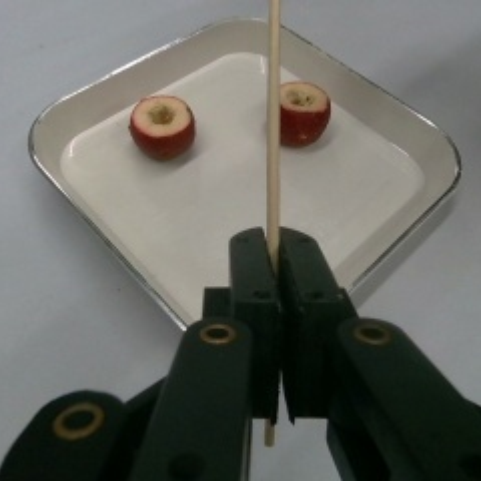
Do you know how wide the red hawthorn-like fruit located at (x=161, y=127) is?
A: 8.1cm
B: 2.8cm
C: 4.7cm
B
Quick one: depth of the tray?
A: 90.0cm
B: 42.8cm
C: 20.4cm
C
